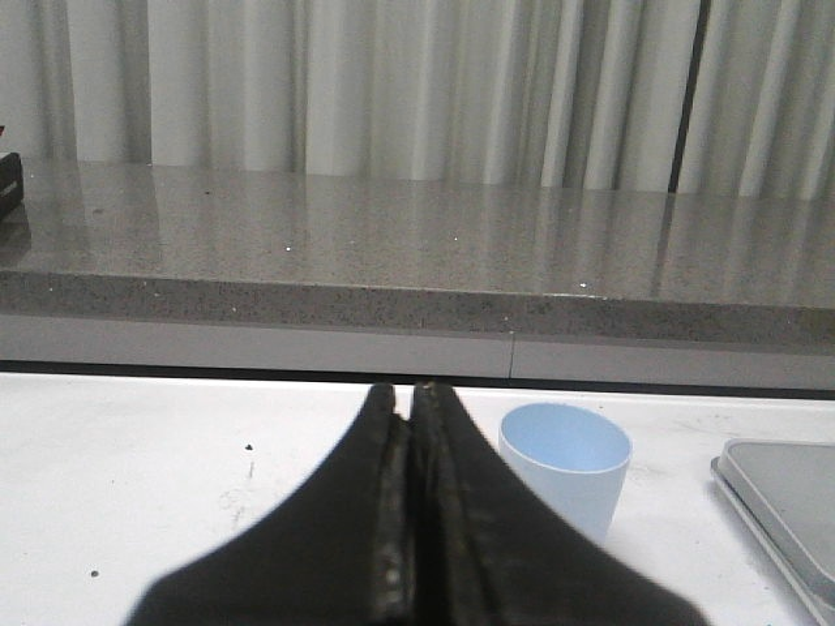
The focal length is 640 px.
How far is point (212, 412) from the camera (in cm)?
53.7
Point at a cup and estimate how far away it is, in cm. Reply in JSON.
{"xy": [566, 450], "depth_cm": 41.1}
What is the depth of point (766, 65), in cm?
100.2
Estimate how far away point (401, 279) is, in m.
0.595
